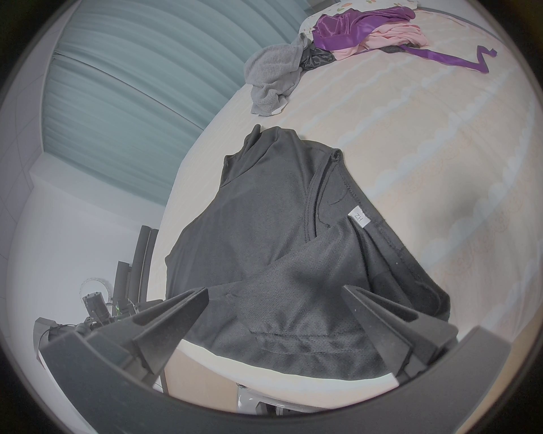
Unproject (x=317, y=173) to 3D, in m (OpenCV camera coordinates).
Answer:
(0.054, -0.051, 0.162)

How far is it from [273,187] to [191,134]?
5.569 ft

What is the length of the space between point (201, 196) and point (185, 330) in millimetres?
419

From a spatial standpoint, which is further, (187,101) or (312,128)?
(187,101)

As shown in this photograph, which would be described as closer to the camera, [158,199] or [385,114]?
[385,114]

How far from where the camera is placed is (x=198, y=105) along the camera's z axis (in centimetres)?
113.2

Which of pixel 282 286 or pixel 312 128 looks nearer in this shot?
pixel 282 286

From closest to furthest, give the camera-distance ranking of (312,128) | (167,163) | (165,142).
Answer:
(312,128) < (165,142) < (167,163)

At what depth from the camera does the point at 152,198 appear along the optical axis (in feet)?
6.85

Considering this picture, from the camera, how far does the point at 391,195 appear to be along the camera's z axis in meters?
0.11

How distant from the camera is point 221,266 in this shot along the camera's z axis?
226 mm

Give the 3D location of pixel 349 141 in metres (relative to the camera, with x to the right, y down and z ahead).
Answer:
(0.095, -0.090, 0.152)

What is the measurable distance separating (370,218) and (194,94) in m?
1.69

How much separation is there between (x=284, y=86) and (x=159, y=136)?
5.733ft

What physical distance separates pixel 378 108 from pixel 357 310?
8.78 inches

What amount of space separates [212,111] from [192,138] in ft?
1.28

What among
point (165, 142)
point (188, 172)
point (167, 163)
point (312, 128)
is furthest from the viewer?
point (167, 163)

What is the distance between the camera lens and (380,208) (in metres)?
0.11

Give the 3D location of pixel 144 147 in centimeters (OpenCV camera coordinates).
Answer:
(-153.8, -84.3, 133.2)

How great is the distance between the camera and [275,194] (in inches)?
7.86

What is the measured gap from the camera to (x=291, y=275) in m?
0.13

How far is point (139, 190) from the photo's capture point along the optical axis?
1846 millimetres

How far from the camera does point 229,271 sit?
20.8 centimetres
